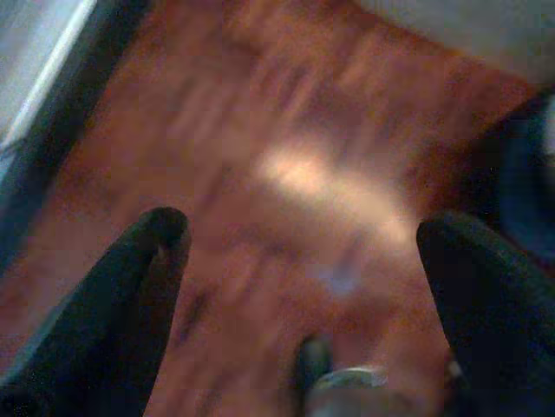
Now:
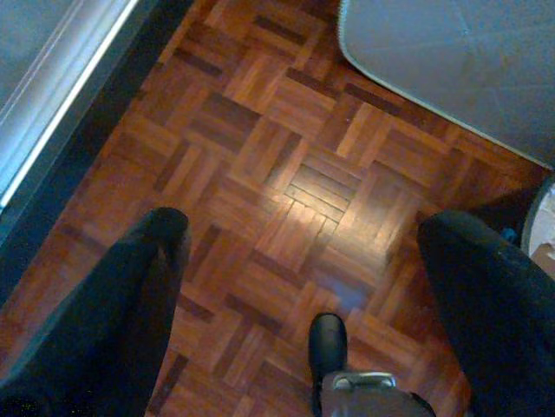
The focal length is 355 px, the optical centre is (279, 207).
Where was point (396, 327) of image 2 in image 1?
hidden
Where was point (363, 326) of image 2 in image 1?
hidden
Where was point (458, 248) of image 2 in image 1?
on the gripper
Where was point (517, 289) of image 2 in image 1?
on the gripper
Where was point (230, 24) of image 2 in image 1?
out of view
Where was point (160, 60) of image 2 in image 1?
out of view
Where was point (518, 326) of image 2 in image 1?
on the gripper
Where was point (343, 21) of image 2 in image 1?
out of view
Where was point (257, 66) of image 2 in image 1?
out of view
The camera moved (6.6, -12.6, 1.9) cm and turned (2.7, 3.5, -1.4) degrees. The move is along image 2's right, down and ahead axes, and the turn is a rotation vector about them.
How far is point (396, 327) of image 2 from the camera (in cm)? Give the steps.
Match in image 1: hidden, so can't triangulate
Depth by eye ≈ 64.8 cm
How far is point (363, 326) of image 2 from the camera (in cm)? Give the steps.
Match in image 1: hidden, so can't triangulate
Depth by eye ≈ 65.1 cm
